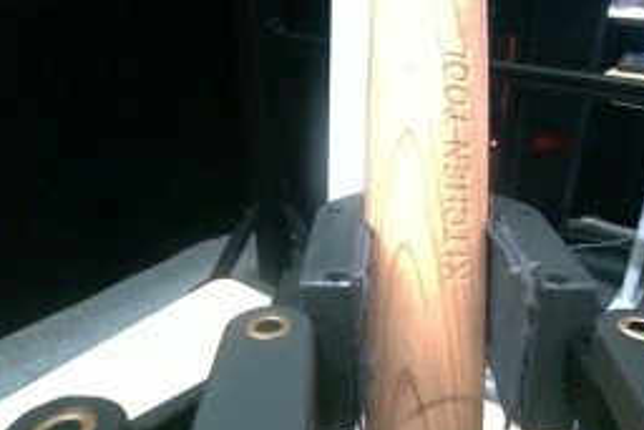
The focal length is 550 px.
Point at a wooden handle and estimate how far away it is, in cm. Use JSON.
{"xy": [426, 137], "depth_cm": 9.2}
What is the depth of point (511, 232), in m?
0.091
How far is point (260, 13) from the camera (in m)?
1.361
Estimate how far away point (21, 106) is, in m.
1.205
